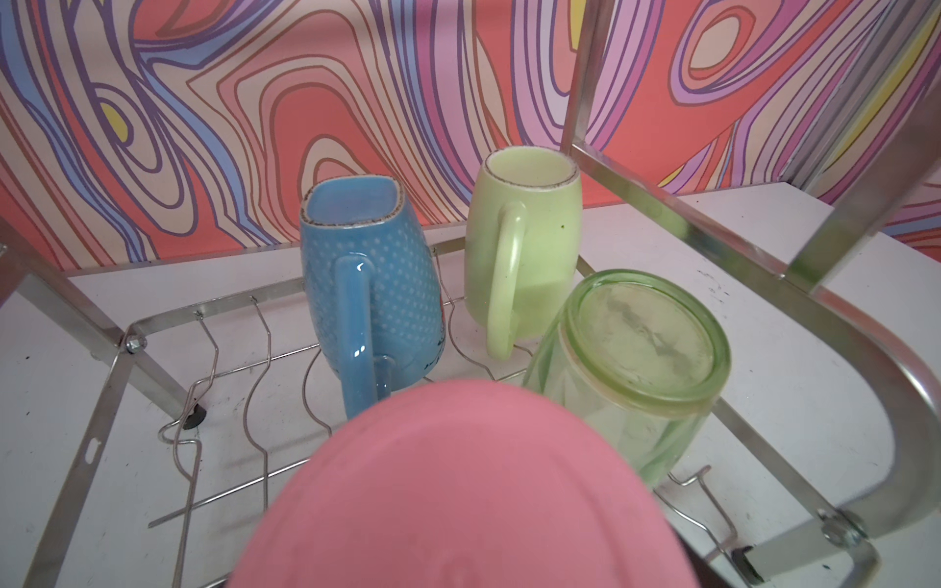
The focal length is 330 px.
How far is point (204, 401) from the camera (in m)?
0.258
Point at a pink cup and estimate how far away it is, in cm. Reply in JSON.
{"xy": [364, 515], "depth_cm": 4.5}
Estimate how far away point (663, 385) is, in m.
0.114
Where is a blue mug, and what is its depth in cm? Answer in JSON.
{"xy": [370, 282], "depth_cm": 15.9}
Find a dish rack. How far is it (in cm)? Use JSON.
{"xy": [841, 527], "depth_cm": 13.6}
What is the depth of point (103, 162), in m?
0.333
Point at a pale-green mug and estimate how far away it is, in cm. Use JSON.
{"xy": [524, 219], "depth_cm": 18.0}
